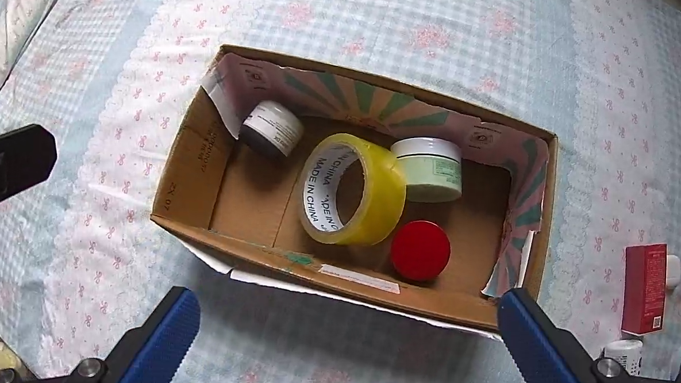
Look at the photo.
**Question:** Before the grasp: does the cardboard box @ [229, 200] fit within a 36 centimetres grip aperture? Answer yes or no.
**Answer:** yes

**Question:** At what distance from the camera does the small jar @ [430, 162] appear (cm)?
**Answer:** Depth: 29.2 centimetres.

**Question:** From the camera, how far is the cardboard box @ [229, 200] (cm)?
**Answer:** About 35.8 centimetres from the camera.

